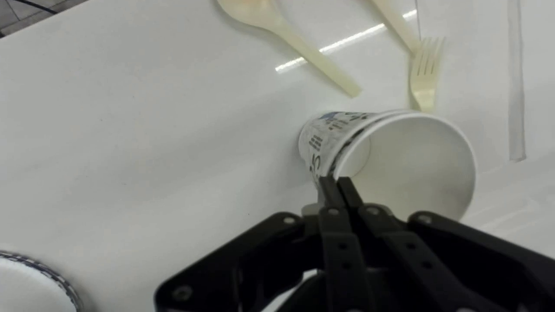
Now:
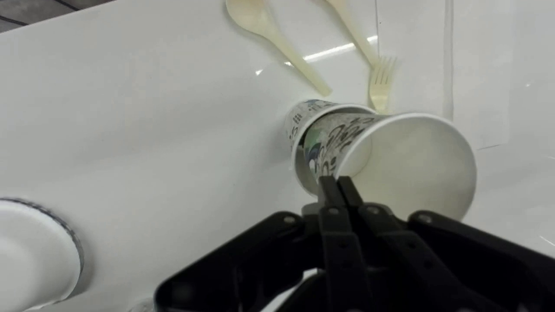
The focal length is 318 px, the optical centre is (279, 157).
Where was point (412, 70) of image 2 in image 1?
[466, 51]
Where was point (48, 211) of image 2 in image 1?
[36, 263]
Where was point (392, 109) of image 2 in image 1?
[440, 106]
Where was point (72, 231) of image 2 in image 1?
[66, 283]
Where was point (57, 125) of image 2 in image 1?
[30, 164]
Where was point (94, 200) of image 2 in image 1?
[86, 246]
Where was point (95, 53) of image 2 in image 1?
[60, 73]
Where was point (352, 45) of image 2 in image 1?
[382, 26]
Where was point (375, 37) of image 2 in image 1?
[414, 12]
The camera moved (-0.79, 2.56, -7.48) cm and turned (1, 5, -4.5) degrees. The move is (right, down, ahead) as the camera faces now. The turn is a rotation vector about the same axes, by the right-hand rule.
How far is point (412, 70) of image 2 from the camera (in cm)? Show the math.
Match in image 1: (466, 51)
Lens distortion: small
With the camera's turn undone = (466, 51) rotated by (-1, -5, 4.5) degrees = (437, 75)
Parallax in x = 437 − 412 = 25 px
Pixels from centre = 437 − 279 = 158 px
Depth = (focal length × move right − pixels from centre × move ahead) / parallax = (318 × (-0.79) − 158 × (-7.48)) / 25 = (-251.22 − (-1181.84)) / 25 = 930.62 / 25 = 37.2 cm
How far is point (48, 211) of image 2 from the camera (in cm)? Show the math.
Match in image 1: (36, 263)
Lens distortion: small
With the camera's turn undone = (36, 263) rotated by (-1, -5, 4.5) degrees = (-22, 255)
Parallax in x = -22 − 48 = -70 px
Pixels from centre = -22 − 279 = -301 px
Depth = (focal length × move right − pixels from centre × move ahead) / parallax = (318 × (-0.79) − (-301) × (-7.48)) / (-70) = (-251.22 − 2251.48) / (-70) = -2502.7 / (-70) = 35.8 cm
